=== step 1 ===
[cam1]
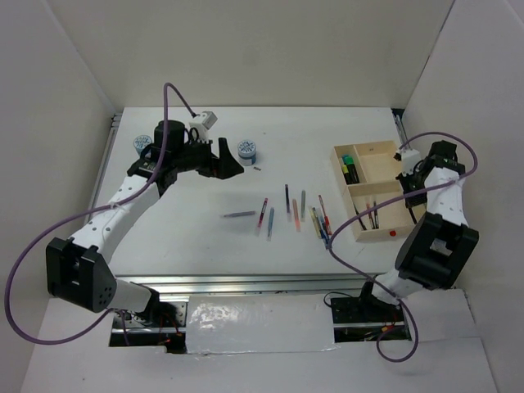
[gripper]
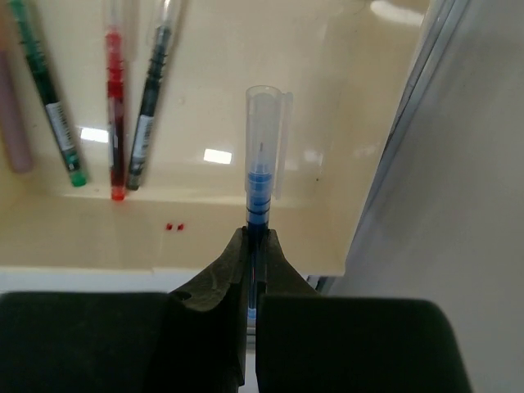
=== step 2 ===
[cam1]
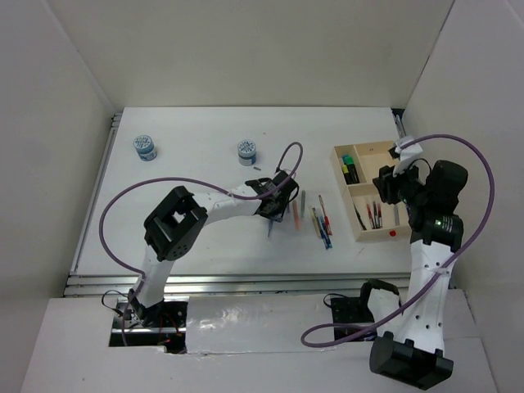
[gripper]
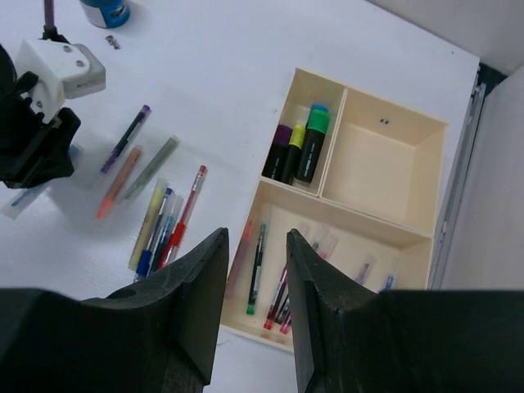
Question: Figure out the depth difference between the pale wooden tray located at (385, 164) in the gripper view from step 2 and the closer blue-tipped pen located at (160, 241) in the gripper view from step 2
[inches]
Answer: Approximately 3.4 inches.

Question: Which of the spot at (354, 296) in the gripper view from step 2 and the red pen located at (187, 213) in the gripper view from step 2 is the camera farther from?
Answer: The red pen located at (187, 213) in the gripper view from step 2.

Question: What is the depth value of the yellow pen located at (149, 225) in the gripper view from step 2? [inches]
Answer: Approximately 15.8 inches.

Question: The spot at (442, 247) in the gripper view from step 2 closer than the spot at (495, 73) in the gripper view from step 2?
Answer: Yes.

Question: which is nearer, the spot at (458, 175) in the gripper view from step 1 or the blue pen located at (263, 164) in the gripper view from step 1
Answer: The blue pen located at (263, 164) in the gripper view from step 1.

